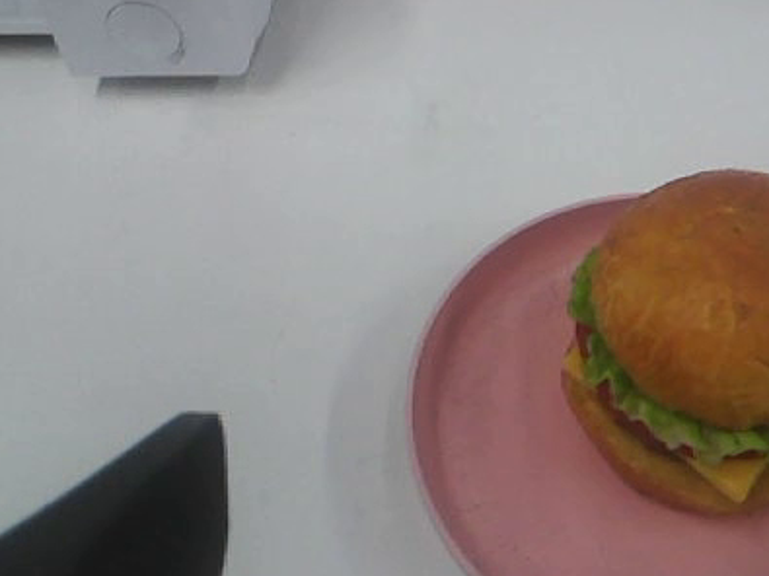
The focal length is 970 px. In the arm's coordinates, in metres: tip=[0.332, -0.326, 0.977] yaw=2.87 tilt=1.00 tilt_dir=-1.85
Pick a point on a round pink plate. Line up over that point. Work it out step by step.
Round pink plate: at (509, 522)
Spot straight below the gripper: below the picture
Error right in the picture ~ 0.001 m
Error up in the picture ~ 0.080 m
Picture right, in the arm's axes = (cos(yaw), sin(yaw)) = (cos(2.87), sin(2.87)) = (-0.963, 0.268)
Picture up, in the arm's axes = (-sin(yaw), cos(yaw)) = (-0.268, -0.963)
Move = error right * picture right + error up * picture up = 0.001 * (-0.963, 0.268) + 0.080 * (-0.268, -0.963) = (-0.022, -0.077) m
Target = tip + move = (0.332, -0.326) + (-0.022, -0.077) = (0.310, -0.403) m
Length of the move = sqrt((-0.022)**2 + (-0.077)**2) = 0.080 m
Already lined up (within 0.02 m)? 0.080 >= 0.02, so no
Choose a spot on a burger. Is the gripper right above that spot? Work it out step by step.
Burger: at (729, 339)
Spot straight below the gripper: below the picture
Error right in the picture ~ 0.069 m
Error up in the picture ~ 0.109 m
Picture right, in the arm's axes = (cos(yaw), sin(yaw)) = (cos(2.87), sin(2.87)) = (-0.963, 0.268)
Picture up, in the arm's axes = (-sin(yaw), cos(yaw)) = (-0.268, -0.963)
Move = error right * picture right + error up * picture up = 0.069 * (-0.963, 0.268) + 0.109 * (-0.268, -0.963) = (-0.096, -0.086) m
Target = tip + move = (0.332, -0.326) + (-0.096, -0.086) = (0.236, -0.412) m
Length of the move = sqrt((-0.096)**2 + (-0.086)**2) = 0.129 m
Lined up (within 0.02 m)? 0.129 >= 0.02, so no
